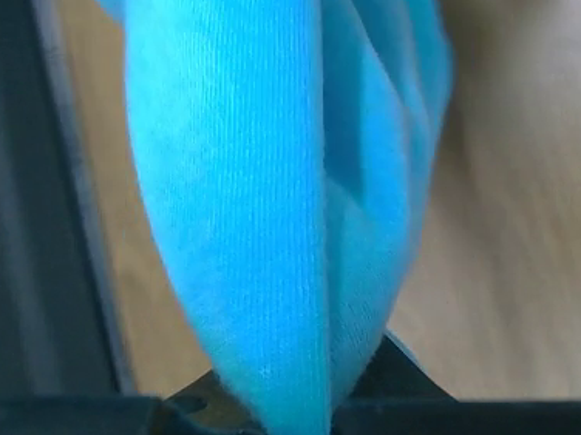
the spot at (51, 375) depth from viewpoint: 439 millimeters
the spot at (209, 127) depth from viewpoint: 83 millimeters
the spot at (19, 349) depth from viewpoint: 451 millimeters
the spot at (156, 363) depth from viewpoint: 400 millimeters
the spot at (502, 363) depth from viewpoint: 304 millimeters
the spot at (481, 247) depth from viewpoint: 304 millimeters
